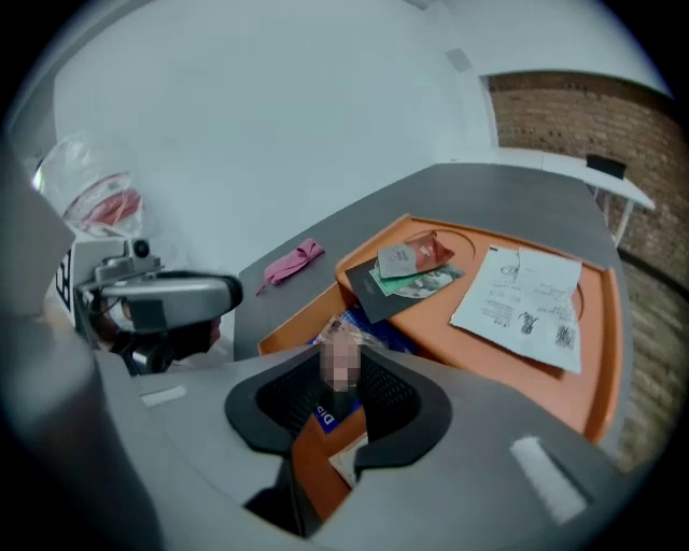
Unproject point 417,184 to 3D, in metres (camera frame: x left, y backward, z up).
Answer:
(-0.293, -0.584, 0.334)

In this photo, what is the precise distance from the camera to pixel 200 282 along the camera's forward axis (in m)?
0.083

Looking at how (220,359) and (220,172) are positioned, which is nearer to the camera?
(220,359)

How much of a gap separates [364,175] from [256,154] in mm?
428

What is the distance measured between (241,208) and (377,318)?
0.561 m

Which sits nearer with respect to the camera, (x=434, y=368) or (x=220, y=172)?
(x=434, y=368)

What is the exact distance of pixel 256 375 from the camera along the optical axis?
0.191ft

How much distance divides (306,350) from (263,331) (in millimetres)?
214

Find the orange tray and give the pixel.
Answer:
(602,354)

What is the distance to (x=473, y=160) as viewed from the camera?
25.24 inches

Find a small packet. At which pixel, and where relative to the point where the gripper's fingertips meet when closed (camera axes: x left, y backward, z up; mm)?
[329,414], offset (7, -18, -88)

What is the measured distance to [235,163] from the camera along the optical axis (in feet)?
1.335

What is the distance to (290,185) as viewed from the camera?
523 mm

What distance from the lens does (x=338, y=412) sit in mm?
125

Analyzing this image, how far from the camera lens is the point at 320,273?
13.20 inches

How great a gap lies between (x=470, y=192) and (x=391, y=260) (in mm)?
444

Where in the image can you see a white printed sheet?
[526, 301]

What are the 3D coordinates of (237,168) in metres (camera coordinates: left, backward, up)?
(0.341, -0.418, 0.316)

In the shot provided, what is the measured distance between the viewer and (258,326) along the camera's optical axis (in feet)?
0.907

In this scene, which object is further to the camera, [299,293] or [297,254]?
[297,254]
